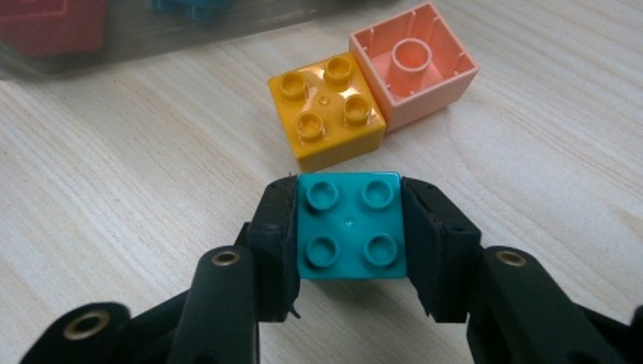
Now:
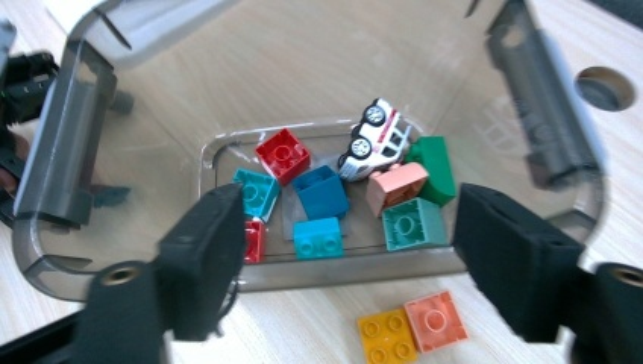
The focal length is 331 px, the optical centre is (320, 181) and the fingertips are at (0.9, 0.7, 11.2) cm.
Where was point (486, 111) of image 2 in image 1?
out of view
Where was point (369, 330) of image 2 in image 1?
[289, 88]
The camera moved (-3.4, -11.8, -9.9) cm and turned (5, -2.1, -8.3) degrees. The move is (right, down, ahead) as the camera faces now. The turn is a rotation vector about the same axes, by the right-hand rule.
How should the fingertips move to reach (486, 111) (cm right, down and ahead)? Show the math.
Match in image 1: out of view, so can't triangulate
Depth ≈ 19.5 cm
Right of the camera = (x − centre x) × depth ÷ focal length = (486 − 320) × 19.5 ÷ 331 = 9.8 cm
Down from the camera = (y − centre y) × depth ÷ focal length = (111 − 181) × 19.5 ÷ 331 = -4.1 cm
From the fingertips = (right, down, depth) − fingertips = (9.8, -4.1, 19.5) − (0.9, 0.7, 11.2) = (8.9, -4.8, 8.3) cm
Between the fingers? no
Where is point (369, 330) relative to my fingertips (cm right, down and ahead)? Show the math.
Match in image 1: (289, 88)
Lens distortion: small
Without the rotation = (289, 88) rotated by (-5, 2.1, 8.3) degrees = (313, 116)
Shift in y = 116 − 330 = -214 px
Pixels from centre = 116 − 181 = -65 px
Depth = (focal length × move down − pixels from centre × move ahead) ÷ shift = (331 × (-11.8) − (-65) × (-9.9)) ÷ (-214) = (-3905.8 − 643.5) ÷ (-214) = -4549.3 ÷ (-214) = 21.3 cm
Right of the camera = (x − centre x) × depth ÷ focal length = (369 − 320) × 21.3 ÷ 331 = 3.2 cm
Down from the camera = (y − centre y) × depth ÷ focal length = (330 − 181) × 21.3 ÷ 331 = 9.6 cm
From the fingertips = (right, down, depth) − fingertips = (3.2, 9.6, 21.3) − (0.9, 0.7, 11.2) = (2.3, 8.9, 10.1) cm
Between the fingers? no
